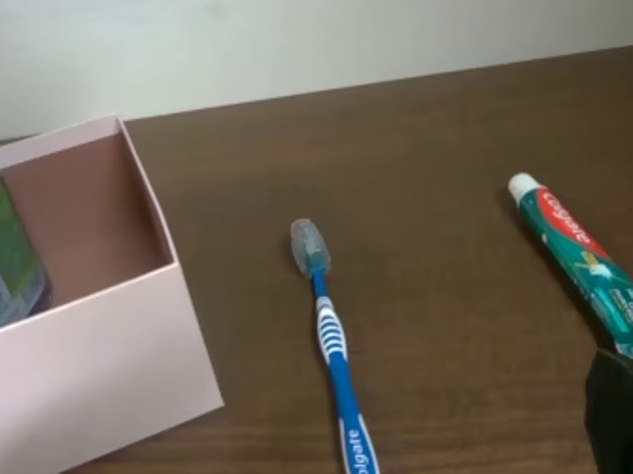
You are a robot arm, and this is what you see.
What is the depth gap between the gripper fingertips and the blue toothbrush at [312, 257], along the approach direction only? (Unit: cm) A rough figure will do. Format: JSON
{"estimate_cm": 24}
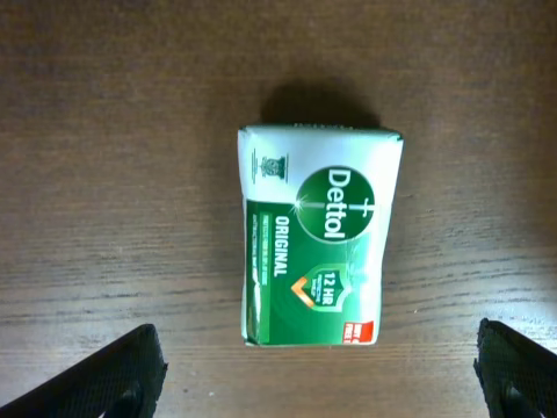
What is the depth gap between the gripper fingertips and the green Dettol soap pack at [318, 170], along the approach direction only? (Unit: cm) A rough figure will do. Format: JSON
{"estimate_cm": 5}
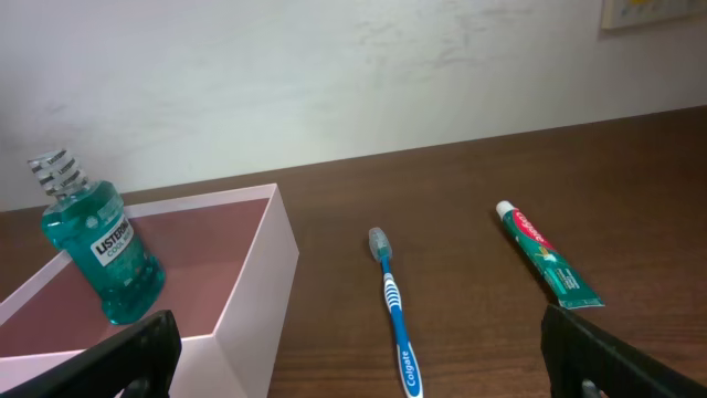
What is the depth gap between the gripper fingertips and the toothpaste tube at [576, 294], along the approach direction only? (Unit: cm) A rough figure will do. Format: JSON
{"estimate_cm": 15}
